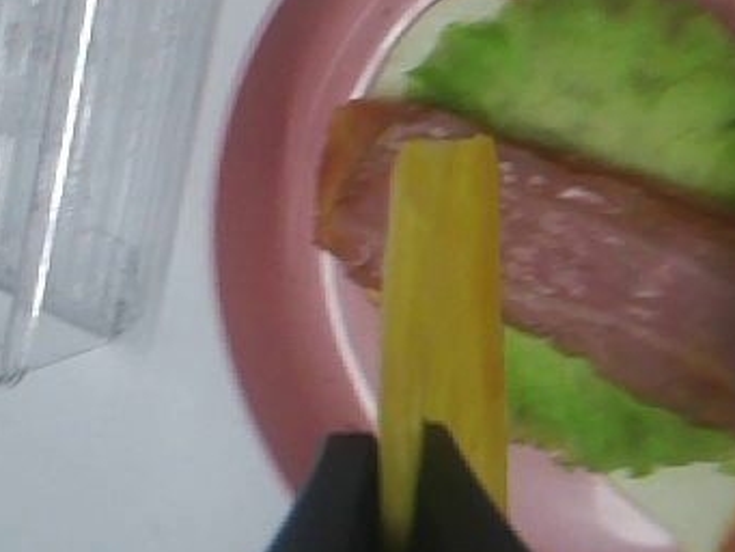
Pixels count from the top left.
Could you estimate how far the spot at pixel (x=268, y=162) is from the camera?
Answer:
30.2 centimetres
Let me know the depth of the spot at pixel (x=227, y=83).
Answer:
33.4 centimetres
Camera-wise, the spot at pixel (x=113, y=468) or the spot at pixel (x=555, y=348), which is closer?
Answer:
the spot at pixel (x=555, y=348)
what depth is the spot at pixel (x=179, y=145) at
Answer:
34.4 centimetres
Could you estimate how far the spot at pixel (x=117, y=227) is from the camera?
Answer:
35.9 centimetres
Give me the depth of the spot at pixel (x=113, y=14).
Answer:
35.5 centimetres
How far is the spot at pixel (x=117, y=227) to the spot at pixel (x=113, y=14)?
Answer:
7.1 centimetres
